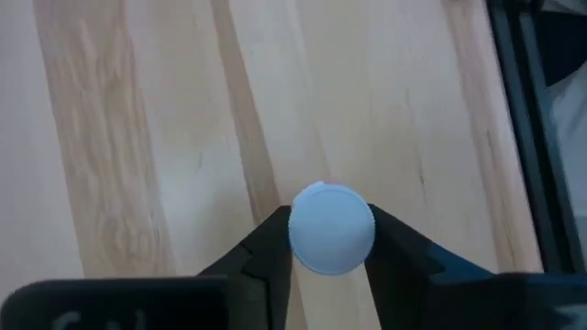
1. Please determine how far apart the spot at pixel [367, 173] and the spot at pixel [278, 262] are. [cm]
9.4 cm
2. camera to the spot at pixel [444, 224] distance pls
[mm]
154 mm
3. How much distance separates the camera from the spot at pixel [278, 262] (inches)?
2.8 in
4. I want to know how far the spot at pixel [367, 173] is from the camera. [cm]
15.3 cm
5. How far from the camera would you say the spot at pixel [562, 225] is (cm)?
15.4 cm
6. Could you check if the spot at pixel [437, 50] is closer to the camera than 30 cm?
yep
